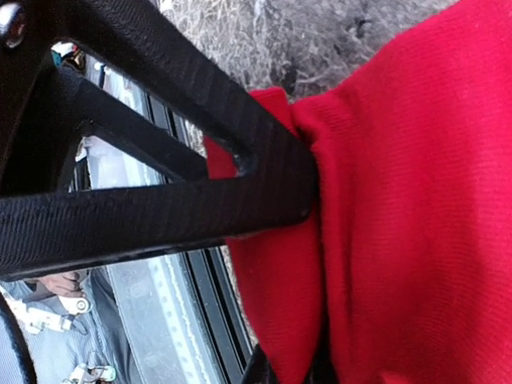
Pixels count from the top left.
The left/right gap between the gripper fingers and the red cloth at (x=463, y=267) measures 2.9 centimetres right.
